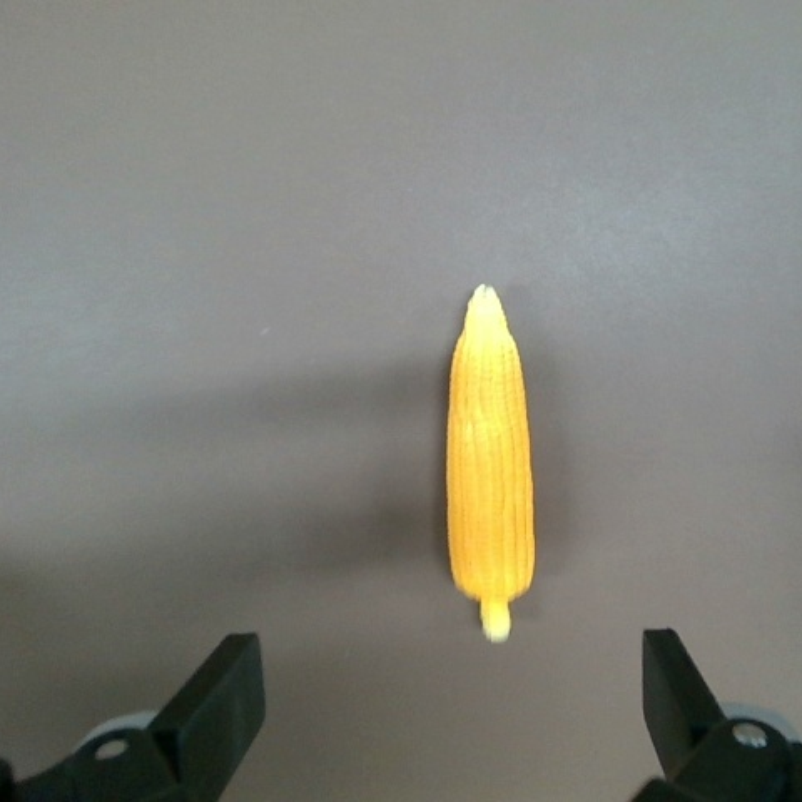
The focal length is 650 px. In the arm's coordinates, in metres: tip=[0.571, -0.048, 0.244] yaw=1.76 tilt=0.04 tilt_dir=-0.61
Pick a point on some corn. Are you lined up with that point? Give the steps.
Corn: at (490, 483)
Where the gripper would land: (484, 459)
Error right in the image ≈ 0.004 m
Error up in the image ≈ -0.013 m
Image right, in the arm's axes = (cos(yaw), sin(yaw)) = (cos(1.76), sin(1.76)) = (-0.188, 0.982)
Image up, in the arm's axes = (-sin(yaw), cos(yaw)) = (-0.982, -0.188)
Move = error right * image right + error up * image up = 0.004 * (-0.188, 0.982) + (-0.013) * (-0.982, -0.188) = (0.012, 0.006) m
New position = tip + move = (0.571, -0.048) + (0.012, 0.006) = (0.583, -0.042) m
Length of the move = sqrt(0.012^2 + 0.006^2) = 0.013 m
Lined up (within 0.02 m)? 0.013 < 0.02, so yes
